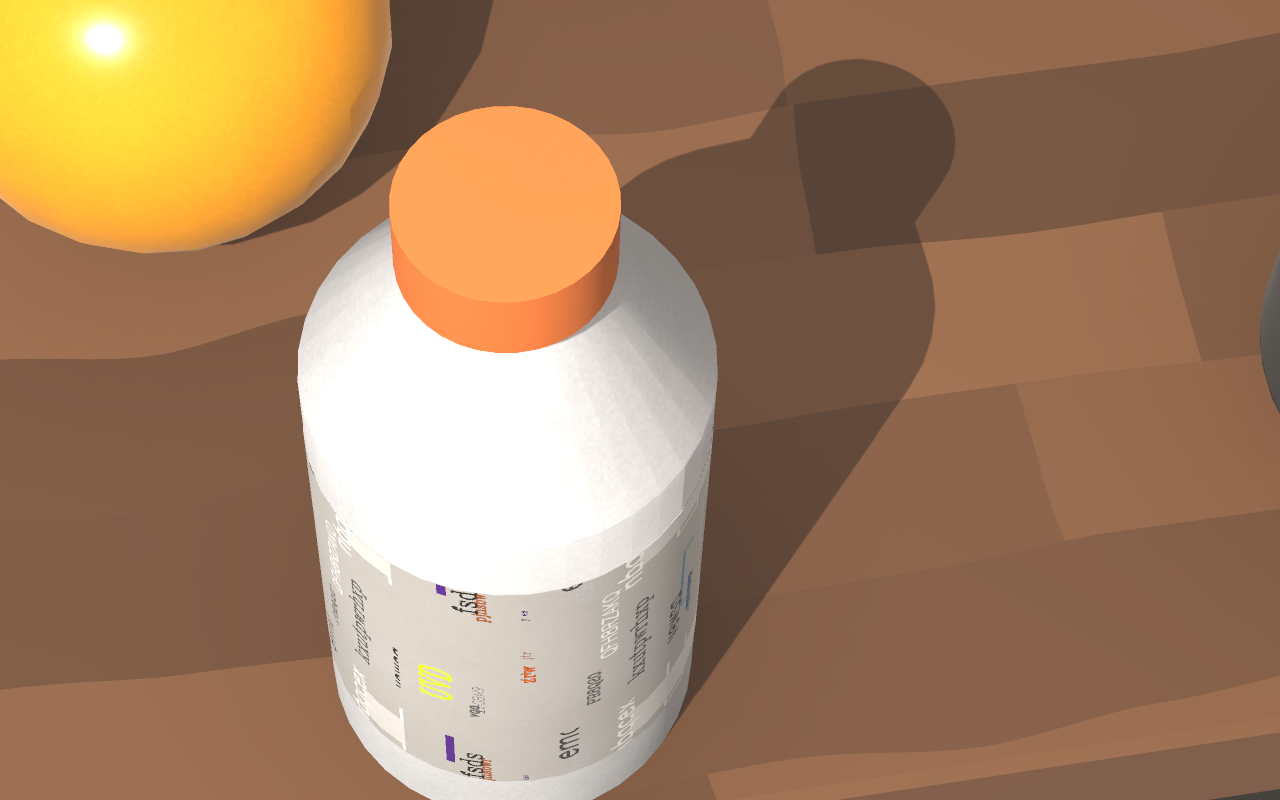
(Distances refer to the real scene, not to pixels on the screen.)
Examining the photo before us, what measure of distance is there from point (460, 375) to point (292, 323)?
145 mm

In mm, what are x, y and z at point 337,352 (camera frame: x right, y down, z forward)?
(-41, -6, 470)

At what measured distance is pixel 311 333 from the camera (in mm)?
479

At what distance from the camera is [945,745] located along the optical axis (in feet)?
1.832

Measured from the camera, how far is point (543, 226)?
442mm

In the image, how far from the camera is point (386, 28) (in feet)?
1.883

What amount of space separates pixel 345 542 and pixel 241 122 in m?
0.092

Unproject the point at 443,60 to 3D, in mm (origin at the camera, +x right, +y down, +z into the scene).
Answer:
(-36, -61, 621)

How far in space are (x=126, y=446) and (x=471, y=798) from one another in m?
0.089

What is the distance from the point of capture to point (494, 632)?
1.605 ft

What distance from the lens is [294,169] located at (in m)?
0.564

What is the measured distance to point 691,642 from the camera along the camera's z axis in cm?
54.5

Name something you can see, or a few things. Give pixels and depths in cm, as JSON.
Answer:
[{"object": "bottle", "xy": [509, 467], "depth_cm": 46.0}]

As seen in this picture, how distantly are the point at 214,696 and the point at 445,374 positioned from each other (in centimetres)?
12.5

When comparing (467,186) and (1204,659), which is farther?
(1204,659)

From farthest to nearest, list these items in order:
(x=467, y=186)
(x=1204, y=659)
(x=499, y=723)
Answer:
(x=1204, y=659)
(x=499, y=723)
(x=467, y=186)

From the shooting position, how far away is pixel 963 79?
622 mm

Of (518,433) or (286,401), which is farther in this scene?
(286,401)
